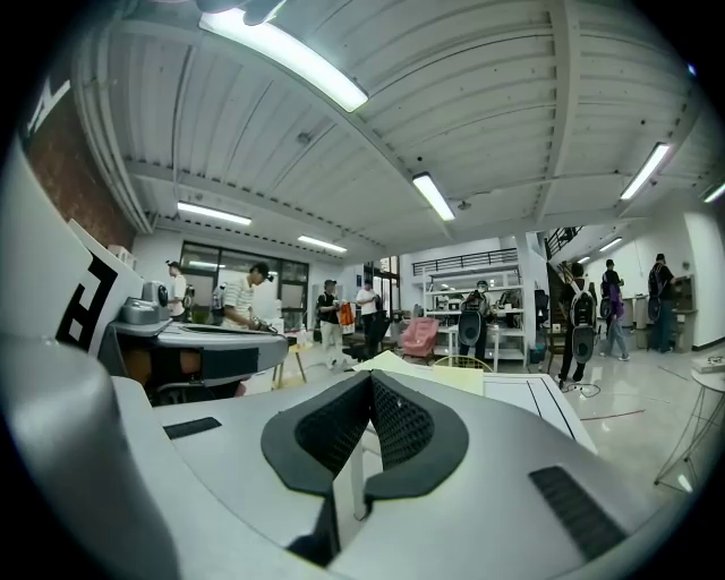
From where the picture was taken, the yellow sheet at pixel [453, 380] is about 2.0 feet away.
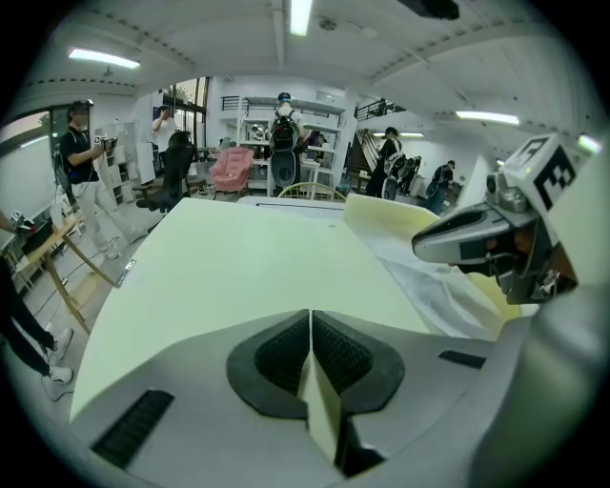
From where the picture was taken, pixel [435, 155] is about 10.9 feet away.
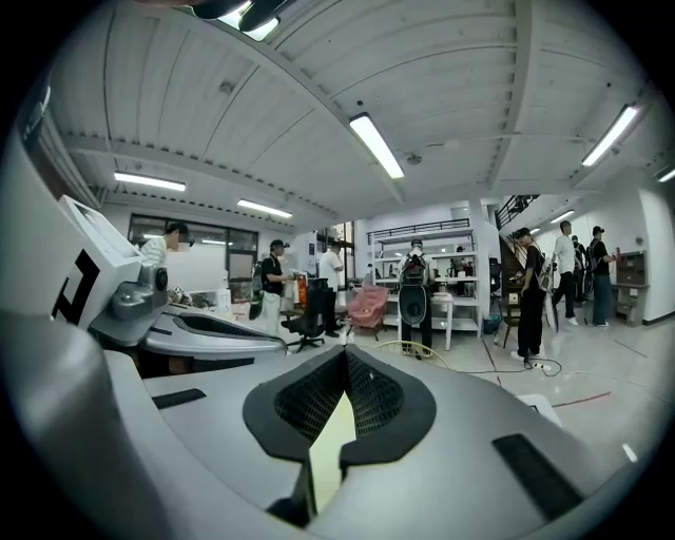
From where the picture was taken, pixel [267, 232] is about 14.3 feet away.
